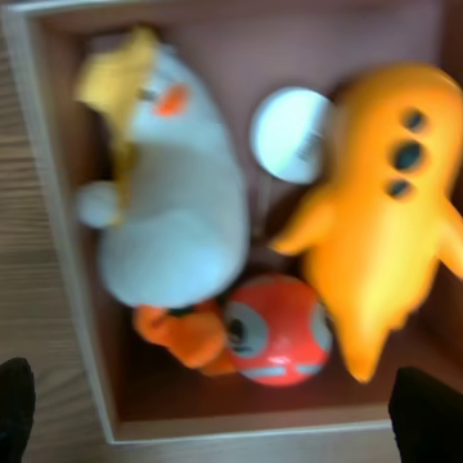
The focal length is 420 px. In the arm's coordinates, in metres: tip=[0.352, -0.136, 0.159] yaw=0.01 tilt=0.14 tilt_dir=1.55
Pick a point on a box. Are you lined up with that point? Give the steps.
Box: at (257, 45)
Going straight down, the gripper lands at: (212, 239)
Error right in the image ≈ 0.023 m
Error up in the image ≈ 0.087 m
Image right, in the arm's axes = (cos(yaw), sin(yaw)) = (cos(0.01), sin(0.01)) = (1.000, 0.010)
Image up, in the arm's axes = (-sin(yaw), cos(yaw)) = (-0.010, 1.000)
Move = error right * image right + error up * image up = 0.023 * (1.000, 0.010) + 0.087 * (-0.010, 1.000) = (0.022, 0.087) m
New position = tip + move = (0.352, -0.136) + (0.022, 0.087) = (0.374, -0.049) m
Distance to move = sqrt(0.022^2 + 0.087^2) = 0.090 m
Lined up (within 0.02 m)? 0.090 >= 0.02, so no
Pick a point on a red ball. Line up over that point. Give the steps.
Red ball: at (274, 310)
Going straight down, the gripper lands at: (212, 239)
Error right in the image ≈ 0.031 m
Error up in the image ≈ -0.037 m
Image right, in the arm's axes = (cos(yaw), sin(yaw)) = (cos(0.01), sin(0.01)) = (1.000, 0.010)
Image up, in the arm's axes = (-sin(yaw), cos(yaw)) = (-0.010, 1.000)
Move = error right * image right + error up * image up = 0.031 * (1.000, 0.010) + (-0.037) * (-0.010, 1.000) = (0.031, -0.037) m
New position = tip + move = (0.352, -0.136) + (0.031, -0.037) = (0.383, -0.173) m
Distance to move = sqrt(0.031^2 + (-0.037)^2) = 0.048 m
Lined up to begin with (within 0.02 m)? 0.048 >= 0.02, so no
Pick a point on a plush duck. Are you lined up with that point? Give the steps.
Plush duck: at (169, 211)
Going straight down, the gripper lands at: (212, 239)
Error right in the image ≈ -0.020 m
Error up in the image ≈ 0.011 m
Image right, in the arm's axes = (cos(yaw), sin(yaw)) = (cos(0.01), sin(0.01)) = (1.000, 0.010)
Image up, in the arm's axes = (-sin(yaw), cos(yaw)) = (-0.010, 1.000)
Move = error right * image right + error up * image up = -0.020 * (1.000, 0.010) + 0.011 * (-0.010, 1.000) = (-0.020, 0.011) m
New position = tip + move = (0.352, -0.136) + (-0.020, 0.011) = (0.332, -0.125) m
Distance to move = sqrt((-0.020)^2 + 0.011^2) = 0.023 m
Lined up (within 0.02 m)? 0.023 >= 0.02, so no
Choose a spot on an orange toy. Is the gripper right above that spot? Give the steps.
Orange toy: at (377, 225)
Going straight down, the gripper lands at: (212, 239)
Error right in the image ≈ 0.074 m
Error up in the image ≈ 0.006 m
Image right, in the arm's axes = (cos(yaw), sin(yaw)) = (cos(0.01), sin(0.01)) = (1.000, 0.010)
Image up, in the arm's axes = (-sin(yaw), cos(yaw)) = (-0.010, 1.000)
Move = error right * image right + error up * image up = 0.074 * (1.000, 0.010) + 0.006 * (-0.010, 1.000) = (0.074, 0.007) m
New position = tip + move = (0.352, -0.136) + (0.074, 0.007) = (0.426, -0.129) m
Distance to move = sqrt(0.074^2 + 0.007^2) = 0.074 m
Lined up (within 0.02 m)? 0.074 >= 0.02, so no
